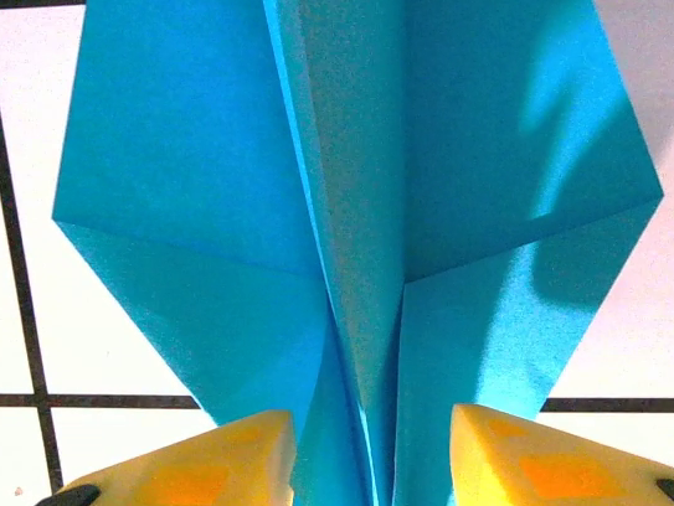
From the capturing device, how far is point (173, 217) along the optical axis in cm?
9.6

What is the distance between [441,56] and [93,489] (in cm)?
9.3

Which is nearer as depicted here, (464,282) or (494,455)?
(494,455)

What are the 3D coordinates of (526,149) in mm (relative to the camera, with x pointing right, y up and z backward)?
(38, 21, -95)

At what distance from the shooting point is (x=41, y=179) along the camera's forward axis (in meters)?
0.12

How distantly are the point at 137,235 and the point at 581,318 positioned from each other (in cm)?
8.8

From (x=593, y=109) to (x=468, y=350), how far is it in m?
0.05

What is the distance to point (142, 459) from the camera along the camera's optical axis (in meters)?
0.07

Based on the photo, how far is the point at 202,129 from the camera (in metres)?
0.10

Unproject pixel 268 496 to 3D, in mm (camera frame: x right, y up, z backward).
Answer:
(-10, -37, -74)

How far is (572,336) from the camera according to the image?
9.7 cm

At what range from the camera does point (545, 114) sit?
0.09 meters

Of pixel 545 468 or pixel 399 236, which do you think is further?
pixel 399 236

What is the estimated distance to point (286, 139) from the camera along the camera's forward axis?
9.9 centimetres

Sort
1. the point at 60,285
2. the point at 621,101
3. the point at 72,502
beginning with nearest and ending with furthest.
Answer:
the point at 72,502
the point at 621,101
the point at 60,285

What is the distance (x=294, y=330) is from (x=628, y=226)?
0.226 ft

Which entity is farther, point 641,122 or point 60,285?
point 60,285

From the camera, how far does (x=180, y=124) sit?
95 millimetres

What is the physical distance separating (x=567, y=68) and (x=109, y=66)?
0.09 meters

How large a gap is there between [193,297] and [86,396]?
0.197ft

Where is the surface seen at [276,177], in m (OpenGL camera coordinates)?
(-0.012, 0.015, -0.100)

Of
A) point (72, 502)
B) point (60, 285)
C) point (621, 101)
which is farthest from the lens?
point (60, 285)

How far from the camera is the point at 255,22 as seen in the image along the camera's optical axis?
95 mm
